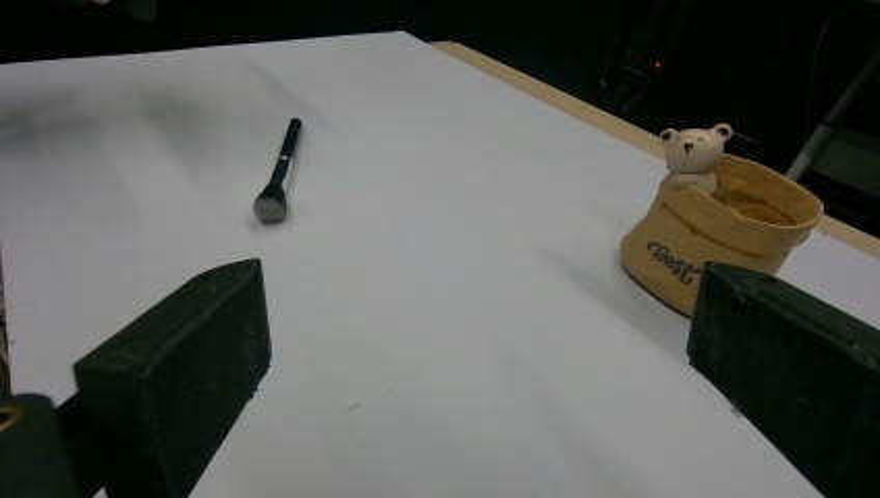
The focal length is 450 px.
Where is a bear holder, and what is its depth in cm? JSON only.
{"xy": [731, 214], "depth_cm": 22.9}
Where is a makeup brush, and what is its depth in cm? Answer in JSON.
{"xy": [270, 204], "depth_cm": 29.7}
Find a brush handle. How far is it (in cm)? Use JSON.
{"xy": [285, 154], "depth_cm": 35.9}
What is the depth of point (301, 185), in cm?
34.5
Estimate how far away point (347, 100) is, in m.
0.476
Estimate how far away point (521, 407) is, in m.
0.217
